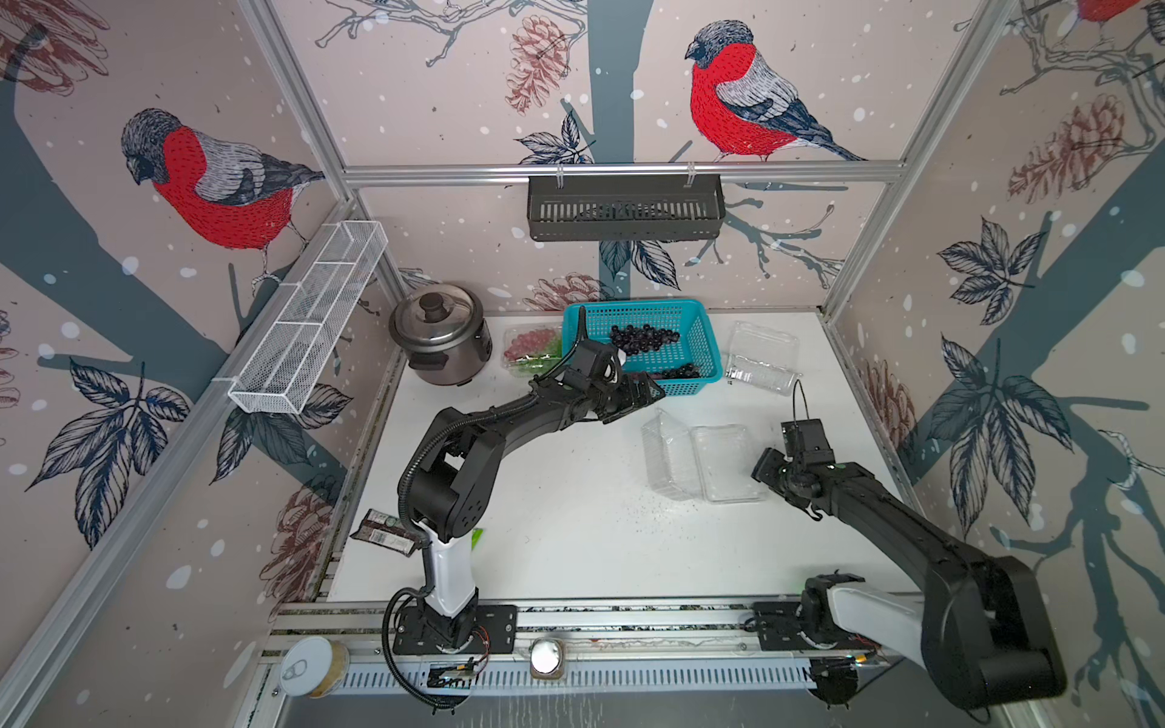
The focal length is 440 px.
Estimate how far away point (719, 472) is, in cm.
93.1
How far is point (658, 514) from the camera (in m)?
0.88
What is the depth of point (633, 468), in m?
0.95
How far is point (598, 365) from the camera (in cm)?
76.5
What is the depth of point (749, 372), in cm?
99.1
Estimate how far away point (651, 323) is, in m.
1.15
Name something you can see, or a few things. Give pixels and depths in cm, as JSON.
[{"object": "dark purple grape bunch", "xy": [631, 340], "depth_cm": 112.9}, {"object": "clear clamshell container", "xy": [763, 358], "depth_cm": 113.4}]
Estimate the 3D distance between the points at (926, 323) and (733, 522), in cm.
55.2
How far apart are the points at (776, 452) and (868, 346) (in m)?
0.50
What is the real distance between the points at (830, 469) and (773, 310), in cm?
70.5
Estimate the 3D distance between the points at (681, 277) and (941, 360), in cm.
60.3
